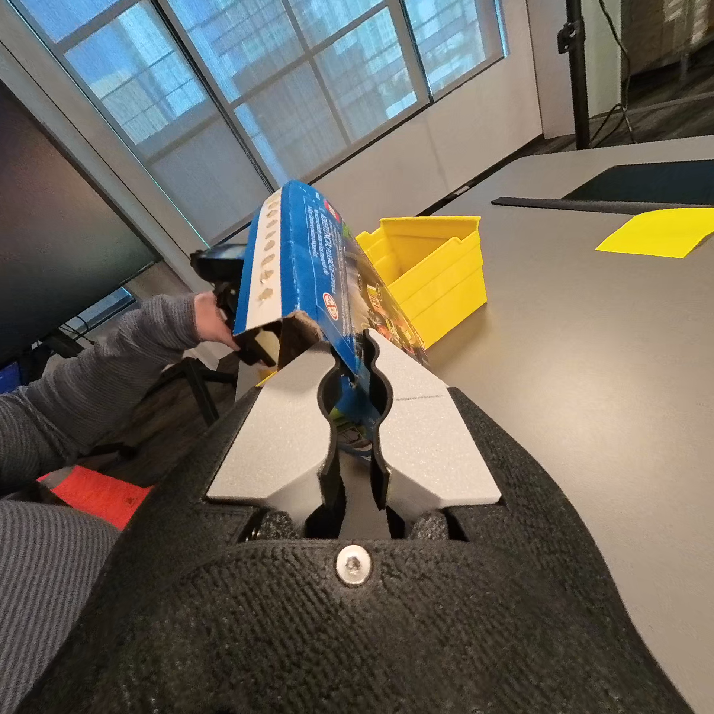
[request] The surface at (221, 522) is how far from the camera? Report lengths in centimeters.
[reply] Around 6.0 centimeters.
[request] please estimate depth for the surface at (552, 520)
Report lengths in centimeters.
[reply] Around 6.0 centimeters.
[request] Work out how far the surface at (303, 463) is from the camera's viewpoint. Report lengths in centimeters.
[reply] Around 7.2 centimeters.
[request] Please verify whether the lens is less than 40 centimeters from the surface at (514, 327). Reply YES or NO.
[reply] YES.
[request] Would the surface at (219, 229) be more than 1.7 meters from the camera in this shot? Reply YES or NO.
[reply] YES.
